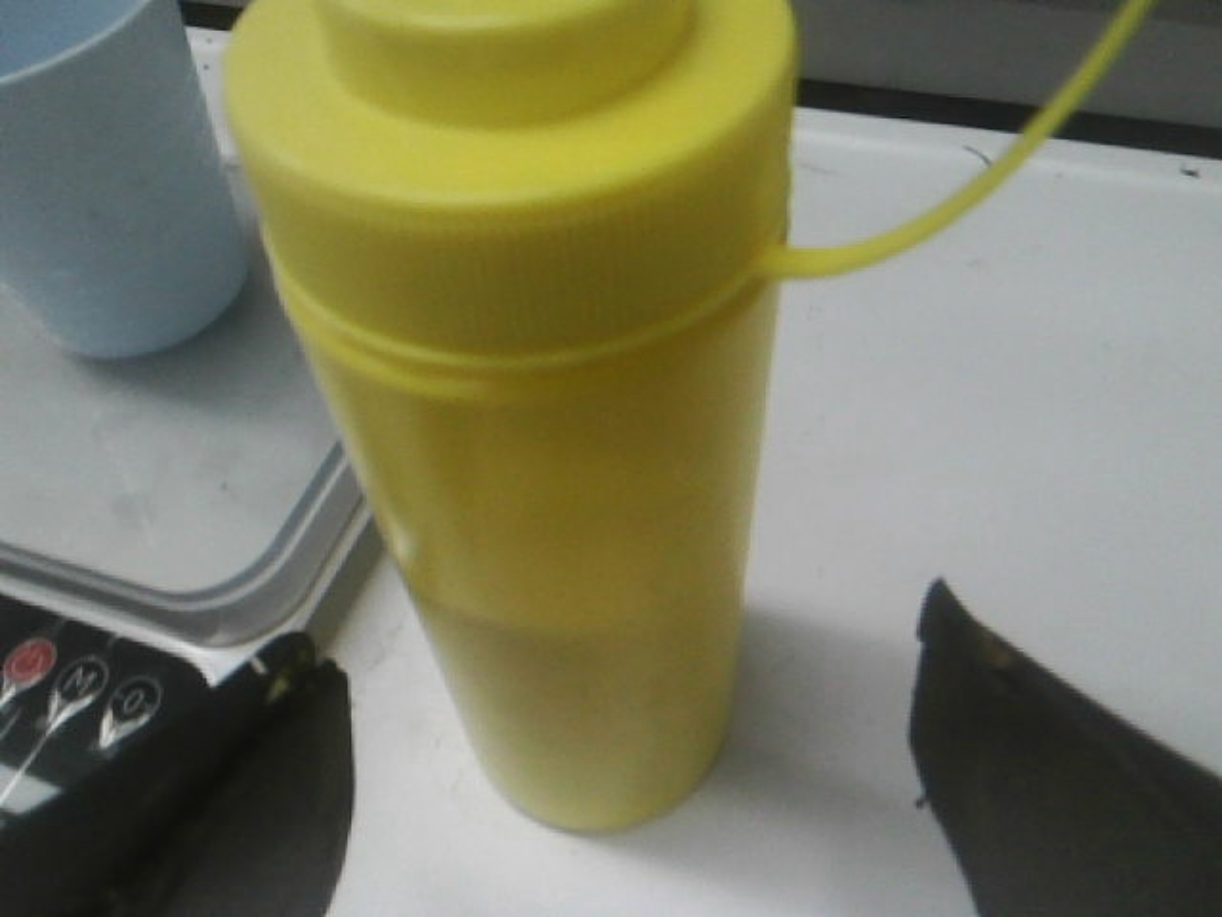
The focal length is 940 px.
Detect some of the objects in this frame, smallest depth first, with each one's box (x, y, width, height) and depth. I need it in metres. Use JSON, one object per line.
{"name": "yellow squeeze bottle", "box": [227, 0, 760, 831], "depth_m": 0.087}
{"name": "light blue cup", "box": [0, 0, 248, 357], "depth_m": 0.215}
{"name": "metal tray", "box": [0, 29, 367, 617], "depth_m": 0.226}

